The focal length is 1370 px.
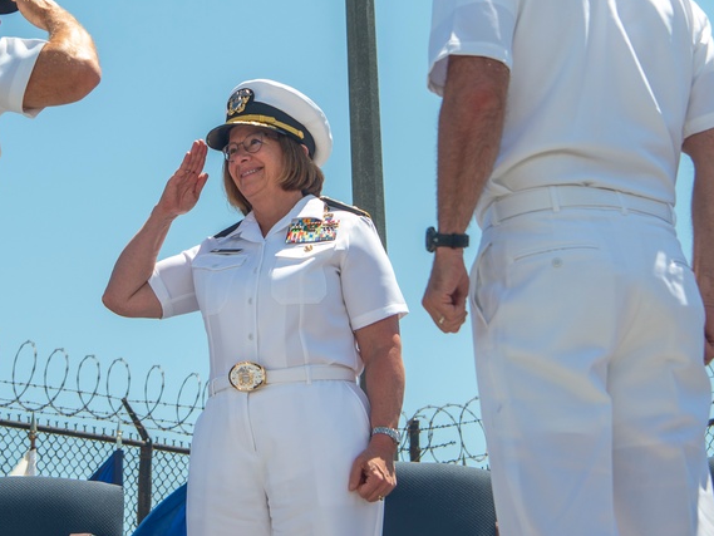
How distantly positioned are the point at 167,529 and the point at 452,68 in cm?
296

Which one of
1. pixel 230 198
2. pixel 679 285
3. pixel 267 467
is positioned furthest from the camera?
pixel 230 198

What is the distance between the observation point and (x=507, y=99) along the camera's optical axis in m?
2.89

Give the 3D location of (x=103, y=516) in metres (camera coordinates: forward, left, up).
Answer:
(4.64, 0.86, -0.84)

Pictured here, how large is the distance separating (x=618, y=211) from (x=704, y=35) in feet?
2.17

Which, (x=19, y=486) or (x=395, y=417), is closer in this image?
(x=395, y=417)

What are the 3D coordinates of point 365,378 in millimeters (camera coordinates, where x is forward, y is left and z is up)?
(3801, -24, -304)

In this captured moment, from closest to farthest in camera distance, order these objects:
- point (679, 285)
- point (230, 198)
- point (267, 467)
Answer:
point (679, 285), point (267, 467), point (230, 198)

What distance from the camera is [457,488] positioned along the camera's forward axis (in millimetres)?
4693

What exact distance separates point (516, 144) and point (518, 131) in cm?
4

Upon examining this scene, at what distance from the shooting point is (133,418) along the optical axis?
6.74m

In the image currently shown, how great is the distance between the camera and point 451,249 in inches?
111

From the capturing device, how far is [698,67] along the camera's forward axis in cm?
314

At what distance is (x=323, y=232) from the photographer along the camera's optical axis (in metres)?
3.88

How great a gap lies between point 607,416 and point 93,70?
1428mm

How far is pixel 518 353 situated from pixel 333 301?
1.16 metres

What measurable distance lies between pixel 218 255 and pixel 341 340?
0.49 meters

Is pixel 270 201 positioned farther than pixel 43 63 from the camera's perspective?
Yes

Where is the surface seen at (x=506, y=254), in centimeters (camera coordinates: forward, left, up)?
(278, -30, 3)

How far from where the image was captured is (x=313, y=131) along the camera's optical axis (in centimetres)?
412

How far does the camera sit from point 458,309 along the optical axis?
2.84 meters

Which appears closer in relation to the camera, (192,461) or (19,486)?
(192,461)

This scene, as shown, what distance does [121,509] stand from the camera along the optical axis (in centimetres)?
470
